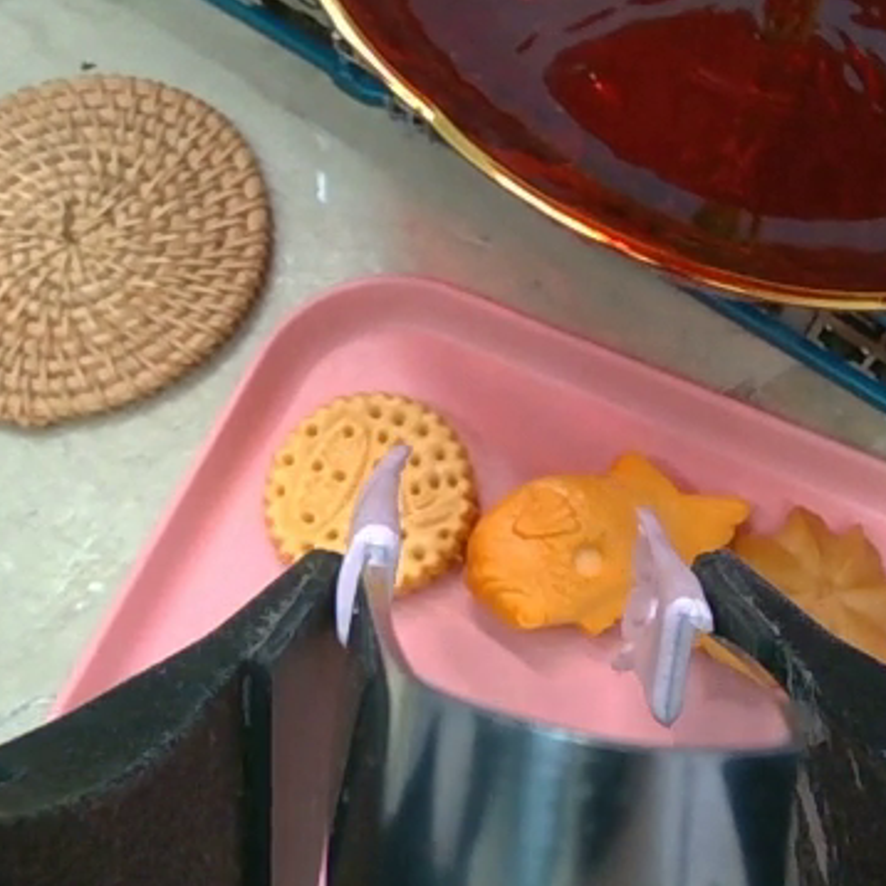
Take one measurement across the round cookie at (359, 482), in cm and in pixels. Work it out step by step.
Real size ~ 4.8 cm
Endpoints: (272, 459), (475, 514)
Apparent size = sqrt((475 - 272)**2 + (514 - 459)**2) = 210 px
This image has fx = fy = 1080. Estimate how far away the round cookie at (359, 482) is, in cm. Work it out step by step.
Depth = focal length * real size / apparent size = 1080 * 4.8 / 210 = 24.7 cm
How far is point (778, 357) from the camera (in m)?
0.266
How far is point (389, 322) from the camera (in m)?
0.262
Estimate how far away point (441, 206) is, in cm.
27.9
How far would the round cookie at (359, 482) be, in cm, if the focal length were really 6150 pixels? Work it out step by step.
Depth = focal length * real size / apparent size = 6150 * 4.8 / 210 = 140.6 cm
